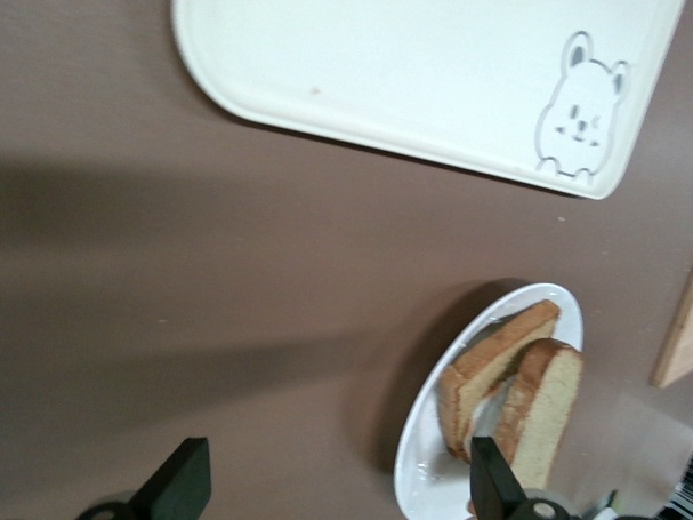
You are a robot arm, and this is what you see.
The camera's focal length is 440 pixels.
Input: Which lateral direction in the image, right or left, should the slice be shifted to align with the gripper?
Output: left
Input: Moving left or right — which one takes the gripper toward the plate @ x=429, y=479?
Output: right
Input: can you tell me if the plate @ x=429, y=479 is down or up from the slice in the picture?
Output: down
